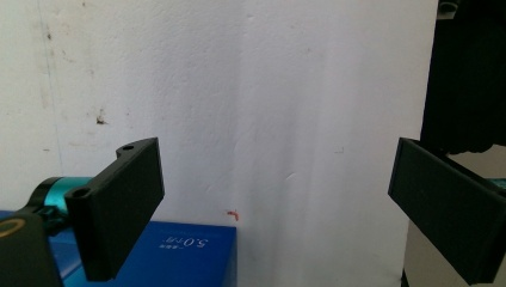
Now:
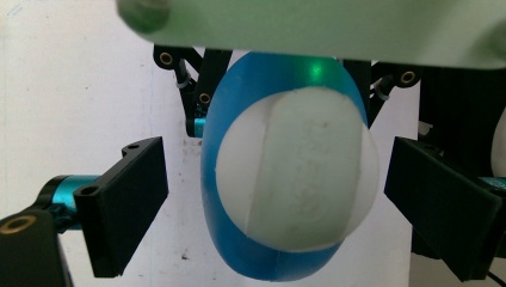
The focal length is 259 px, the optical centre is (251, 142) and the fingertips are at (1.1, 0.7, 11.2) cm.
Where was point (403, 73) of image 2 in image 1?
out of view
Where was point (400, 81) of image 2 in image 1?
out of view
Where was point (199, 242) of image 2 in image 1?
[118, 98]
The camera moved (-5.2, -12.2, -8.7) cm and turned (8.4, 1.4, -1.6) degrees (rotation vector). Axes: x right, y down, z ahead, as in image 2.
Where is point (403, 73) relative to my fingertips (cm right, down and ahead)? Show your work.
Match in image 1: out of view, so can't triangulate
Depth by eye ≈ 14.0 cm
Right of the camera = (x − centre x) × depth ÷ focal length = (403 − 251) × 14.0 ÷ 259 = 8.2 cm
Down from the camera = (y − centre y) × depth ÷ focal length = (73 − 142) × 14.0 ÷ 259 = -3.7 cm
Offset = (right, down, depth) − fingertips = (8.2, -3.7, 14.0) − (1.1, 0.7, 11.2) = (7.1, -4.4, 2.8) cm
Between the fingers? no
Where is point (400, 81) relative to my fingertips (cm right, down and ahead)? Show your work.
Match in image 1: out of view, so can't triangulate
Depth by eye ≈ 14.3 cm
Right of the camera = (x − centre x) × depth ÷ focal length = (400 − 251) × 14.3 ÷ 259 = 8.2 cm
Down from the camera = (y − centre y) × depth ÷ focal length = (81 − 142) × 14.3 ÷ 259 = -3.4 cm
Offset = (right, down, depth) − fingertips = (8.2, -3.4, 14.3) − (1.1, 0.7, 11.2) = (7.1, -4.1, 3.1) cm
Between the fingers? no
